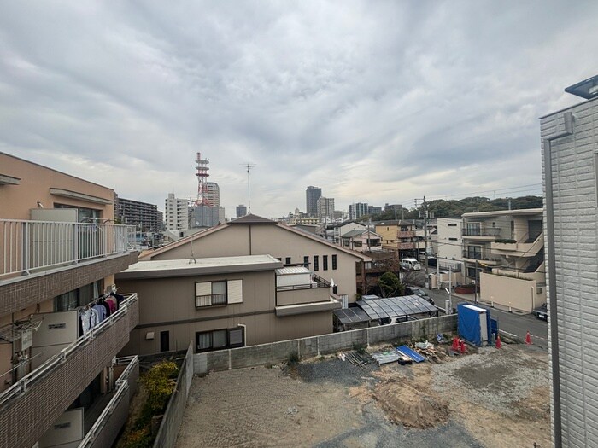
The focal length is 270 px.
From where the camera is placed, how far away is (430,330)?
1374 cm

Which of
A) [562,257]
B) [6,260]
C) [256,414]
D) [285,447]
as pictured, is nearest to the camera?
[6,260]

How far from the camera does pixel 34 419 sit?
382cm

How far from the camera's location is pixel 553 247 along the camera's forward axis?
4.55 metres

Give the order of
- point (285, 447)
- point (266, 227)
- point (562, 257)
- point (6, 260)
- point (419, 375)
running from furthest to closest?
point (266, 227) > point (419, 375) > point (285, 447) > point (562, 257) > point (6, 260)

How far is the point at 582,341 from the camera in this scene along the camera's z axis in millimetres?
4160

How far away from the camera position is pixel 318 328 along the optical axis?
1299 centimetres

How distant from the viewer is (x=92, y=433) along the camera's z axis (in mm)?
5457

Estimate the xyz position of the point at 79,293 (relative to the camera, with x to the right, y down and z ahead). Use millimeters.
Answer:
(-5483, 1731, 6688)

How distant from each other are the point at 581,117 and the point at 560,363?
4.00 meters

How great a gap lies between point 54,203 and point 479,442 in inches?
462

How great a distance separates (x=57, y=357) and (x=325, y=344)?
952 cm

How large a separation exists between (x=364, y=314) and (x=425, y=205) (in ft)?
59.7

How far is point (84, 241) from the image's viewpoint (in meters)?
5.65

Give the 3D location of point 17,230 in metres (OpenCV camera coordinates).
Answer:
(-4.12, 0.10, 3.91)

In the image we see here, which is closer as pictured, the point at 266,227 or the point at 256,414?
the point at 256,414

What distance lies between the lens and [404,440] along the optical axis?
6934 millimetres

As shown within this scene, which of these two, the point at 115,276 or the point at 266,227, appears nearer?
the point at 115,276

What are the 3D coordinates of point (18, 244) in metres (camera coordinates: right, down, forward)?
(-4.06, 0.30, 3.87)

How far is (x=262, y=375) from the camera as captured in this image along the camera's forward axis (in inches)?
401

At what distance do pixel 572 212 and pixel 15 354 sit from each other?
9451mm

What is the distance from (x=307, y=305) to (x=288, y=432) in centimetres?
573

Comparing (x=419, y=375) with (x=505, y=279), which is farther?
(x=505, y=279)
